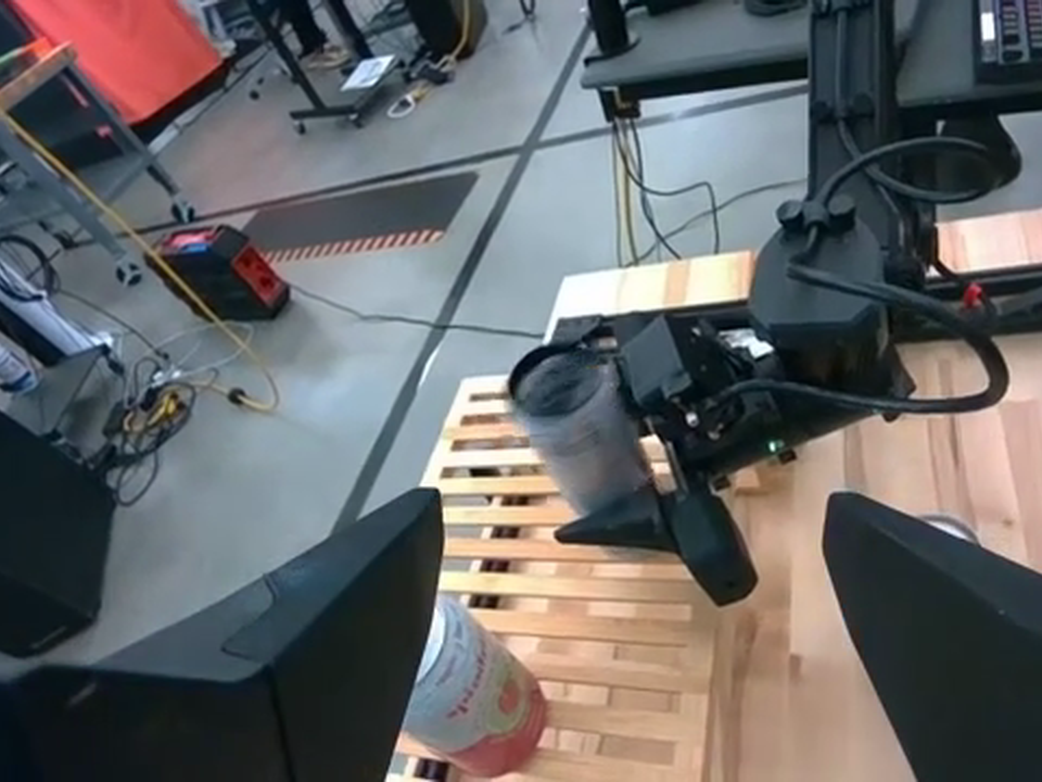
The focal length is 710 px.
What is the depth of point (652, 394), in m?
0.361
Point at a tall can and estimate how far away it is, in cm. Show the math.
Position in the image: (576, 422)
Edge pixels: (534, 447), (622, 400)
Size in pixels = sqrt((622 - 534)**2 + (447 - 400)**2) = 100 px
Physical size ~ 5.2 cm
Distance = focal length * physical size / size in pixels = 710 * 5.2 / 100 = 36.9 cm
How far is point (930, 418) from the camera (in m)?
0.637
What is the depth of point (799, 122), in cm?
259.3
